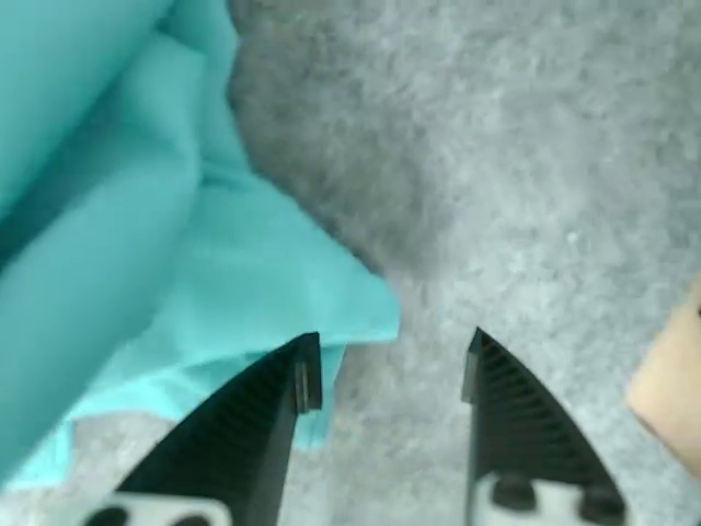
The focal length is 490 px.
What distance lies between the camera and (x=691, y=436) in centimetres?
17.2

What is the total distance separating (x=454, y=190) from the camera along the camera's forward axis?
13.1 centimetres

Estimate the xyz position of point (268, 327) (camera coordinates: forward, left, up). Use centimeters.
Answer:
(13.0, 2.1, -1.7)

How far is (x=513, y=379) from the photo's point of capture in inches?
4.15

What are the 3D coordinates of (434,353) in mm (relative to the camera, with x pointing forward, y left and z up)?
(155, -27, -28)

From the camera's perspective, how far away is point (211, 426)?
0.312 ft

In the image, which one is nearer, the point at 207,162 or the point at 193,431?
the point at 193,431

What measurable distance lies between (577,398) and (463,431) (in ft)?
0.127

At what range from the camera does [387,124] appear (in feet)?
0.409

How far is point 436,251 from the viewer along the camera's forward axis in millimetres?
139

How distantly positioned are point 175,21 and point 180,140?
29 mm

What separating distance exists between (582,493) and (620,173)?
0.284 feet

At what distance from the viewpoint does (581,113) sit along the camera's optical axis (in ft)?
0.400

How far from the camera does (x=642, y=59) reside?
0.116 meters

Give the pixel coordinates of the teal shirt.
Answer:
(131, 241)

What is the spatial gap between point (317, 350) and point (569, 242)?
0.075 m

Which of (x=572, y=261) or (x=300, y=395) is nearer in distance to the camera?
(x=300, y=395)
